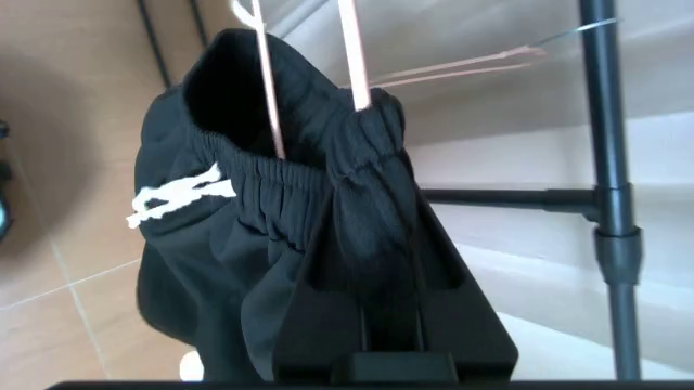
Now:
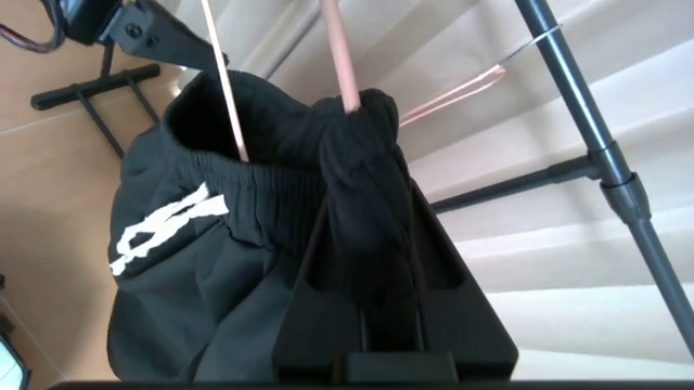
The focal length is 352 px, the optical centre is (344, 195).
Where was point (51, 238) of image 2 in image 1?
[70, 107]
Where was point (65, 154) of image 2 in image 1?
[104, 29]
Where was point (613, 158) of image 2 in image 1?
[620, 203]
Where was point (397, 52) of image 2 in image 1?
[451, 19]
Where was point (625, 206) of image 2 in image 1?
[612, 263]
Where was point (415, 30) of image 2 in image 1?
out of view
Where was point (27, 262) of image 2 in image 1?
[43, 122]
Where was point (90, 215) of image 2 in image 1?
[112, 96]
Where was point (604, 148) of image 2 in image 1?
[614, 189]
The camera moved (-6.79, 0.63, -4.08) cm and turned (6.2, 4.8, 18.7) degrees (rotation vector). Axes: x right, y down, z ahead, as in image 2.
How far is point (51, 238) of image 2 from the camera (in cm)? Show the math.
Match in image 1: (70, 107)
Lens distortion: small
Corrected for the turn = (70, 107) rotated by (-6.2, -4.8, -18.7) degrees = (13, 244)
Parallax in x = 13 - 51 = -38 px
Pixels from centre = 13 - 344 = -331 px
Depth = (focal length * move right - pixels from centre * move ahead) / parallax = (352 * (-6.79) - (-331) * (-4.08)) / (-38) = (-2390.08 - 1350.48) / (-38) = -3740.56 / (-38) = 98.4 cm
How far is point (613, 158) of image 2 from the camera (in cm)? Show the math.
Match in image 1: (620, 203)
Lens distortion: small
Corrected for the turn = (620, 203) rotated by (-6.2, -4.8, -18.7) degrees = (569, 160)
Parallax in x = 569 - 613 = -44 px
Pixels from centre = 569 - 344 = 225 px
Depth = (focal length * move right - pixels from centre * move ahead) / parallax = (352 * (-6.79) - 225 * (-4.08)) / (-44) = (-2390.08 - (-918)) / (-44) = -1472.08 / (-44) = 33.5 cm
